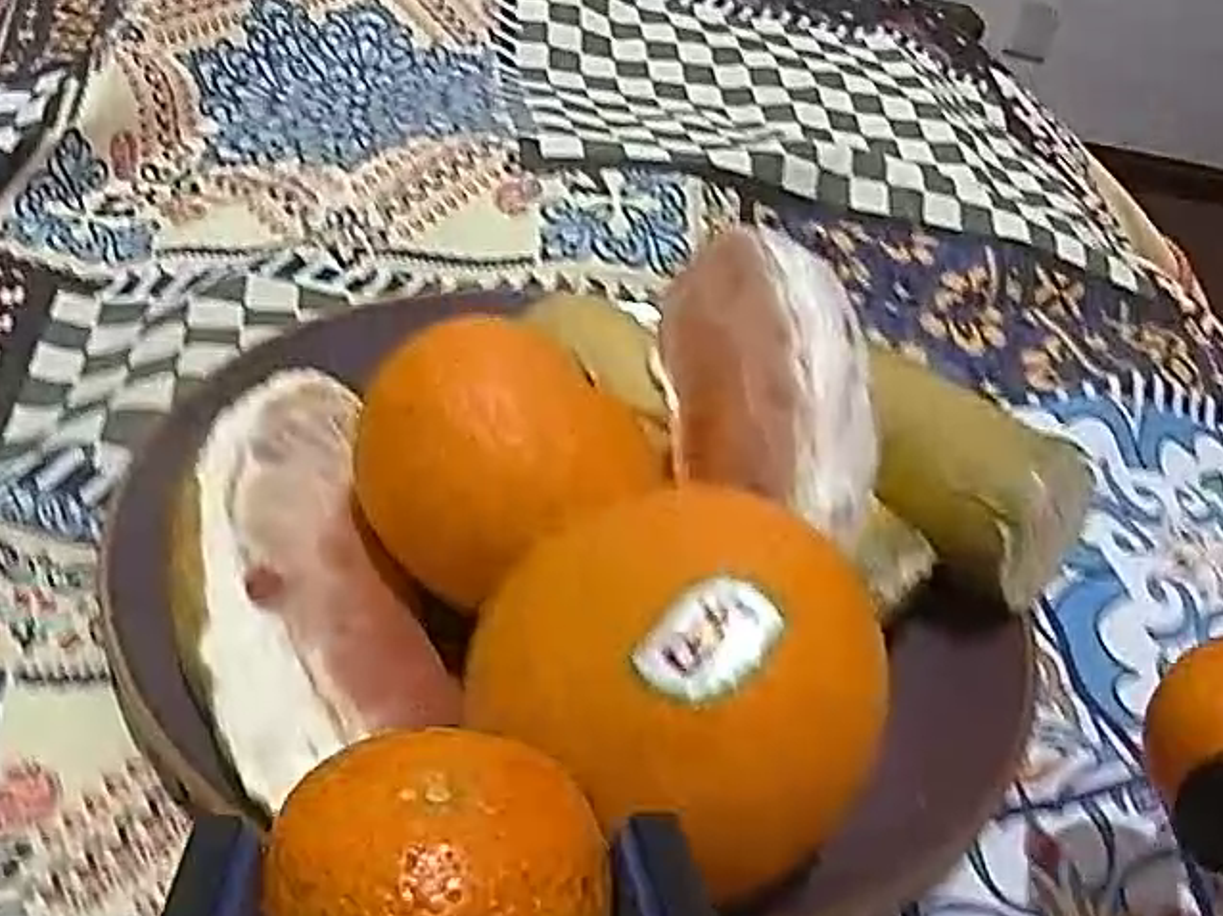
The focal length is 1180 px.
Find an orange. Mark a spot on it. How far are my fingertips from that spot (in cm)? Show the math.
Where the fingertips would meet: pixel (442, 857), depth ≈ 13.1 cm
Orange: pixel (691, 650), depth ≈ 15.6 cm
Ahead = object depth - fingertip depth = 15.6 - 13.1 = 2.5 cm
Right of the fingertips ≈ 3.3 cm
Down from the fingertips ≈ -2.1 cm
Straight-line distance = sqrt(ahead^2 + right^2 + down^2) = sqrt(2.5^2 + 3.3^2 + (-2.1)^2) = 4.6 cm
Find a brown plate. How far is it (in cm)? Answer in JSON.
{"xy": [957, 658], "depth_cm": 23.1}
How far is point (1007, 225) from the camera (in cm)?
39.9
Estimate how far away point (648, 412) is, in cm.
25.0
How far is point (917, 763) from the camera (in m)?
0.213
